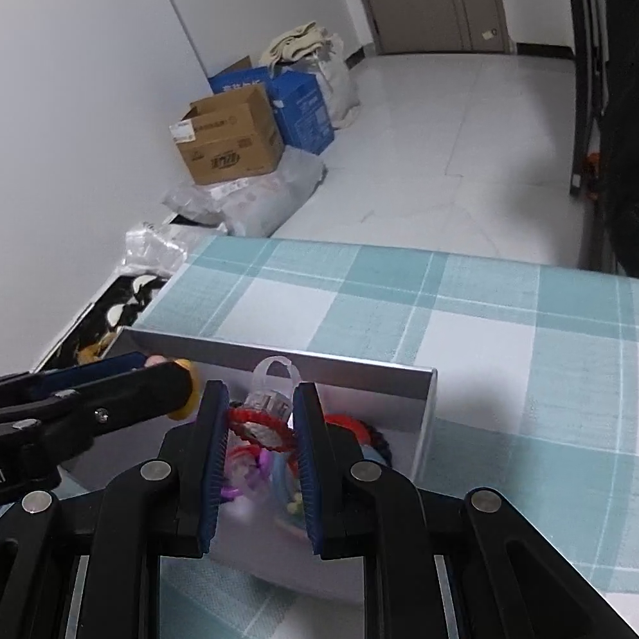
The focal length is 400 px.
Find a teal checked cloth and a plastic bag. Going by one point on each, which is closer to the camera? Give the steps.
Teal checked cloth: at (577, 385), depth ≈ 16.4 cm
Plastic bag: at (256, 205), depth ≈ 103.6 cm
Comparison: 16.4 < 103.6
Closer: teal checked cloth
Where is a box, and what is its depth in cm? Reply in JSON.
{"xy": [227, 139], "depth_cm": 104.3}
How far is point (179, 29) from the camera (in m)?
1.067
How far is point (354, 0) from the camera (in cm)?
184.3
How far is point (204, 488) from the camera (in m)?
0.076
